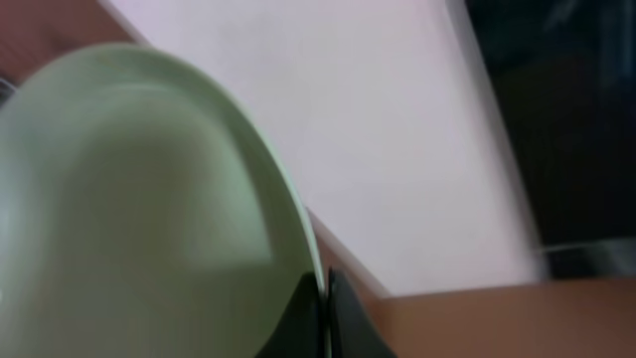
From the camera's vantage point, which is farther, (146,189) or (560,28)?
(560,28)

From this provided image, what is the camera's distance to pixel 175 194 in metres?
0.14

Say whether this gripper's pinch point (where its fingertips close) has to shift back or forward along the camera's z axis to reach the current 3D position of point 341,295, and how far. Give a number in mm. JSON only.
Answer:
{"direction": "back", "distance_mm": 19}

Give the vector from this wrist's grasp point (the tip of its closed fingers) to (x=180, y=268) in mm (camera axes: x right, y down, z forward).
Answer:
(-56, 3, 39)

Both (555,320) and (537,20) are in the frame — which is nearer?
(537,20)

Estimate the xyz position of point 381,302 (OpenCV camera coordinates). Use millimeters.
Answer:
(168, 319, 821)

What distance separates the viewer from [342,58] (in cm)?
42.4

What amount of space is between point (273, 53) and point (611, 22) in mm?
398

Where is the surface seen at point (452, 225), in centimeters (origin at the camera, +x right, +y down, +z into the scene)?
(27.9, 9.7, 65.3)

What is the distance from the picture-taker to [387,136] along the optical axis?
1.670 ft

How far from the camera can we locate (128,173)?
0.14 metres

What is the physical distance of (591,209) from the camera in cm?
57.5

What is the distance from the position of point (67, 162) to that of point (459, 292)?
0.88 metres

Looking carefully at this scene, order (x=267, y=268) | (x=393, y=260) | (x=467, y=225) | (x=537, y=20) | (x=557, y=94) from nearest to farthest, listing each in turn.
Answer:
(x=267, y=268) → (x=537, y=20) → (x=557, y=94) → (x=467, y=225) → (x=393, y=260)

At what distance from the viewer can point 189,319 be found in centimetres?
13.0

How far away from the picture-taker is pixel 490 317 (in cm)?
75.1

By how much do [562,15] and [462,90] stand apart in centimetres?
12.9

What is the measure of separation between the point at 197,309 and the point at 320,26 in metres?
0.36

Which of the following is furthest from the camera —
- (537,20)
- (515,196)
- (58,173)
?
(515,196)

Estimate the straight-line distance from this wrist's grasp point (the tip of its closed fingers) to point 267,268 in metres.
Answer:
0.03

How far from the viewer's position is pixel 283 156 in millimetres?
569

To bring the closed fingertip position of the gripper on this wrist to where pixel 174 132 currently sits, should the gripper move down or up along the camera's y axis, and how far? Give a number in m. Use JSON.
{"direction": "up", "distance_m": 0.053}

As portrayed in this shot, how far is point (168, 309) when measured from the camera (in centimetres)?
13.4

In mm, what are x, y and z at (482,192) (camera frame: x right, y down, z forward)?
(300, 26, 576)

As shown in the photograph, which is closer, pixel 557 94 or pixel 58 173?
pixel 58 173

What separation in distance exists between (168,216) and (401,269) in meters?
0.76

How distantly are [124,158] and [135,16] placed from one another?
37.5 centimetres
